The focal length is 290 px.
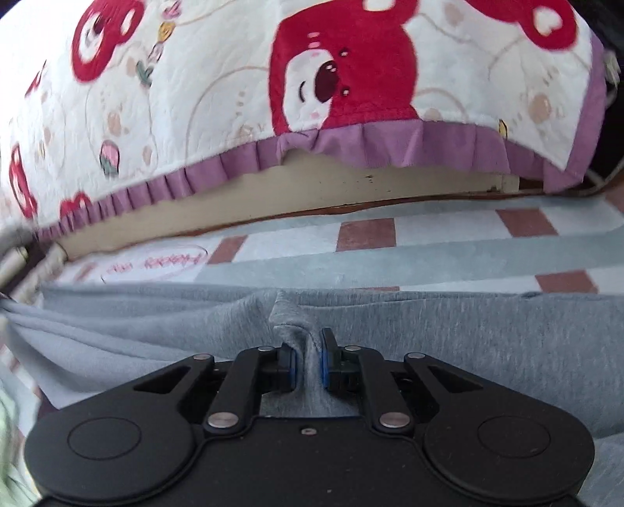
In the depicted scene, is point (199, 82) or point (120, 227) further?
point (120, 227)

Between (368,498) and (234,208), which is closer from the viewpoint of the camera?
(368,498)

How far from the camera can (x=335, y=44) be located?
0.240 m

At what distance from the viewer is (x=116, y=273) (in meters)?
0.459

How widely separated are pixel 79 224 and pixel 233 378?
2.379 feet

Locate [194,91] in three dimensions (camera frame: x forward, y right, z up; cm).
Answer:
(32.0, -15.3, 24.2)

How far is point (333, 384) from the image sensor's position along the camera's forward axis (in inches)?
3.79

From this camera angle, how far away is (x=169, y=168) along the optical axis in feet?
1.297

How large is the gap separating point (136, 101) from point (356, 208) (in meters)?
0.390

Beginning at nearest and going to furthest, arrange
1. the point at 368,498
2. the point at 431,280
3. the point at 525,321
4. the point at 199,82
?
the point at 368,498
the point at 525,321
the point at 431,280
the point at 199,82

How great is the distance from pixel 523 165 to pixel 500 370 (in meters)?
0.308

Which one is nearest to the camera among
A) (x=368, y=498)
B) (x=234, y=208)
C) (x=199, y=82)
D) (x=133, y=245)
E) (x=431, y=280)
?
(x=368, y=498)

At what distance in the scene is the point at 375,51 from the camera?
21.5 cm

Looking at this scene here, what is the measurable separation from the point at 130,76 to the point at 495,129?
509 mm

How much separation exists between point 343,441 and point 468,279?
230mm

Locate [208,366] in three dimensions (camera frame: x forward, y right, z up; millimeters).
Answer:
(85, -31, -30)

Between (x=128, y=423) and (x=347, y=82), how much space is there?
0.307 meters

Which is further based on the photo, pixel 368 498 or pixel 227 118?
pixel 227 118

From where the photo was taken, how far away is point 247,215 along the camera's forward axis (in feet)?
1.462

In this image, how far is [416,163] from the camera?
23.4 centimetres

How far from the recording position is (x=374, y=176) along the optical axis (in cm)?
36.9

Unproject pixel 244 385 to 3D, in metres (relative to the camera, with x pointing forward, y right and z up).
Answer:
(0.072, -0.017, -0.030)

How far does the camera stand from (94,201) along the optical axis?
493 mm
